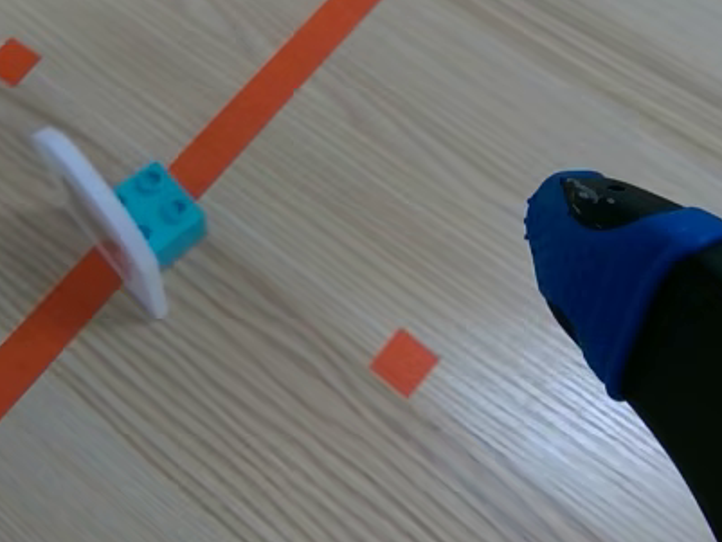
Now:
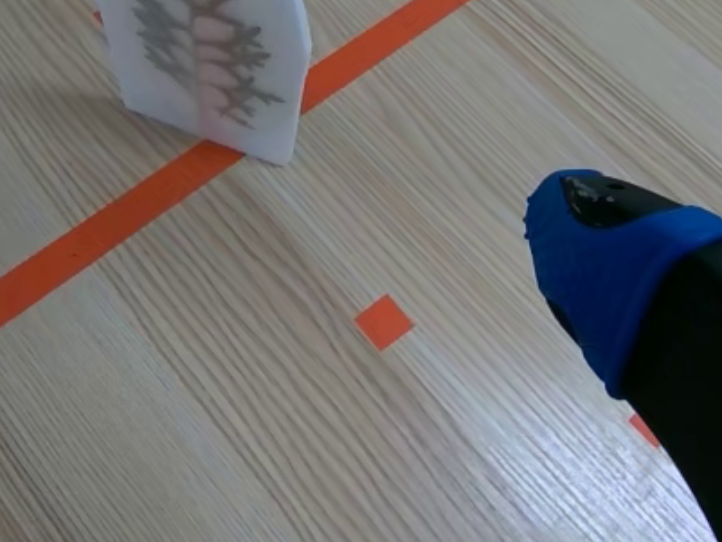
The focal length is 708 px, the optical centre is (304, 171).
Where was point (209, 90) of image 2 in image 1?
moved
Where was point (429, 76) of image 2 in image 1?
[390, 60]
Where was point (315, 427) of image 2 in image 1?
[354, 509]
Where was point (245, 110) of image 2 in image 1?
moved
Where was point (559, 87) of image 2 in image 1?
[536, 42]
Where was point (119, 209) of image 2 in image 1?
[64, 298]
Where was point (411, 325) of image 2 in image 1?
[436, 358]
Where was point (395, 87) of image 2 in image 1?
[354, 80]
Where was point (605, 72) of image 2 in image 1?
[583, 15]
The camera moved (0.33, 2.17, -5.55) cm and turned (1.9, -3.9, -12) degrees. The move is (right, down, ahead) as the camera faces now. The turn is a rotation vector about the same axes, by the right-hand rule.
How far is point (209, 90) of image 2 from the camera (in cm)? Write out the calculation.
Same point in image 1: it moved, so can't triangulate
Estimated depth ≈ 31.4 cm
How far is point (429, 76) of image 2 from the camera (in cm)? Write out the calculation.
Same point in image 1: (390, 60)
Lens distortion: small
Corrected for the turn = (390, 60) rotated by (-1.9, 3.9, 12) degrees = (458, 108)
Disparity in y = 108 - 76 = 32 px
Pixels from centre = 108 - 171 = -63 px
Depth = (focal length * move down - pixels from centre * move ahead) / disparity = (708 * 2.17 - (-63) * (-5.55)) / 32 = (1536.36 - 349.65) / 32 = 1186.71 / 32 = 37.1 cm
